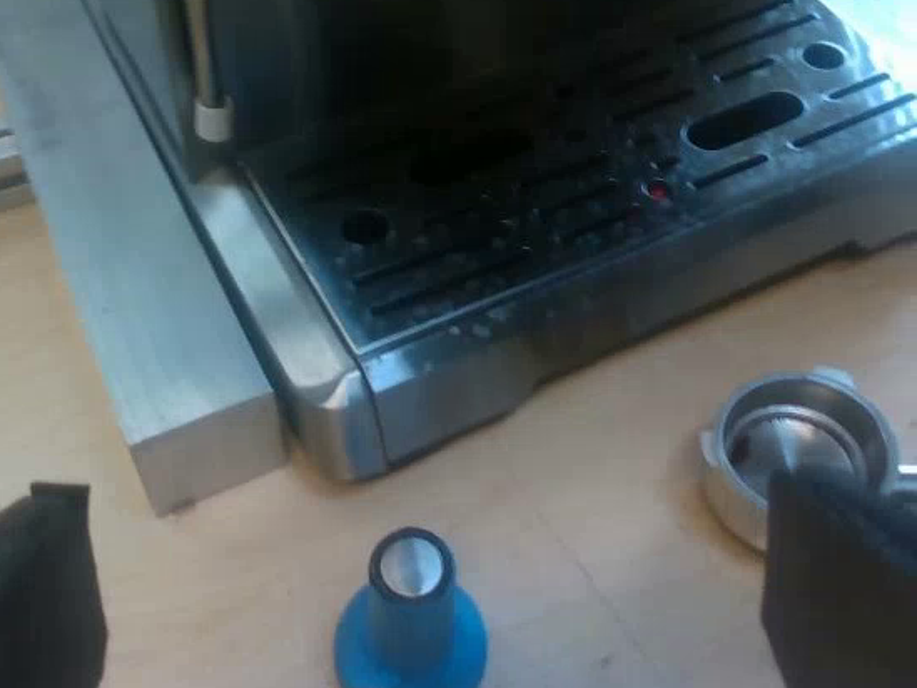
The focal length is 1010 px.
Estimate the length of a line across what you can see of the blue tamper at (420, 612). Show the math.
True size ≈ 4.5 cm
Opposite edges: (343, 612), (480, 612)
Size in pixels = 480 − 343 = 137 px
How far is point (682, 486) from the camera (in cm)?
37.7
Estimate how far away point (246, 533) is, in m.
0.365
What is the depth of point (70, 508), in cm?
11.2
